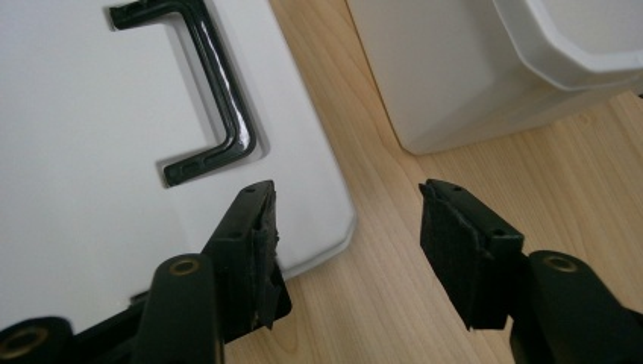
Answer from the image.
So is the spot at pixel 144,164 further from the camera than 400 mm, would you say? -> Nope.
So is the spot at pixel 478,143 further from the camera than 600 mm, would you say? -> Nope.
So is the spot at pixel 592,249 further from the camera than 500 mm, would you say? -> Nope.
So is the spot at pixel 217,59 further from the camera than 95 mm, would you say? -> Yep.
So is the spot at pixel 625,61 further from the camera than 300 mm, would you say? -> Nope.
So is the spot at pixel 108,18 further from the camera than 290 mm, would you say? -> Nope.
